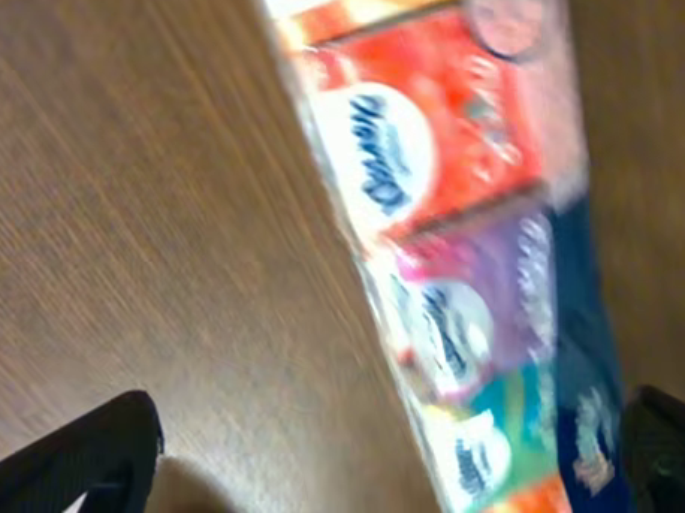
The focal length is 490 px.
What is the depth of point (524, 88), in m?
0.129
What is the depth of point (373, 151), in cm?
12.1
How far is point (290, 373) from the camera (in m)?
0.195
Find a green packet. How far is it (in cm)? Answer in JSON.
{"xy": [489, 435], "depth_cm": 15.8}
